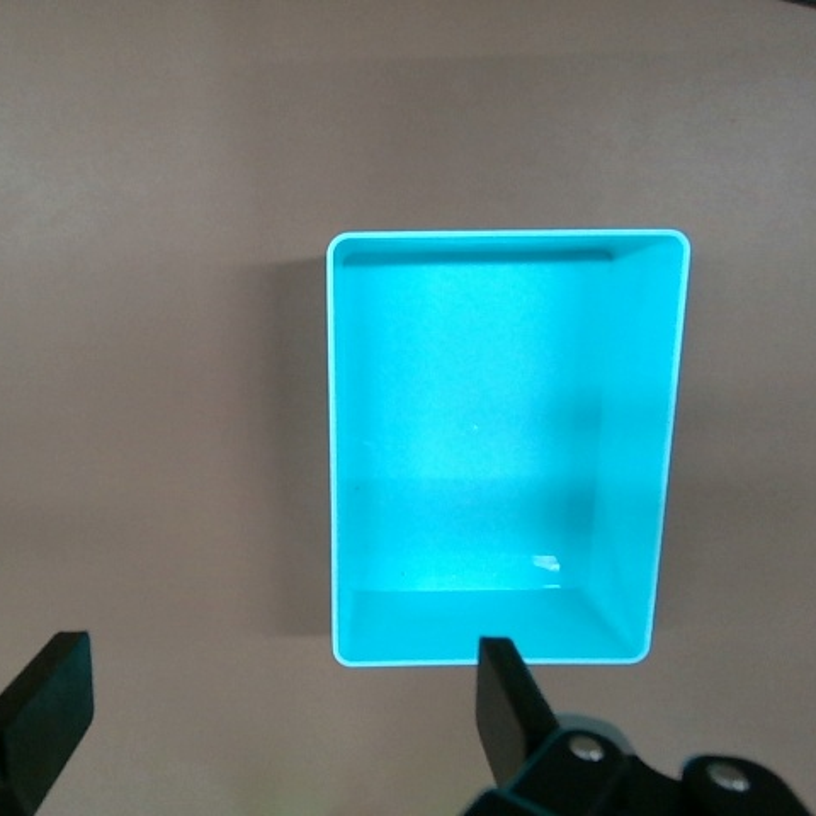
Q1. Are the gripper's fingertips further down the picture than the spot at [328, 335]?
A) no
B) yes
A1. B

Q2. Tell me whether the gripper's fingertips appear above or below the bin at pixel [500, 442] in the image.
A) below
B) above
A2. A

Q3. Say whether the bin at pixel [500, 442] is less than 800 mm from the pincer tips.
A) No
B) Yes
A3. B

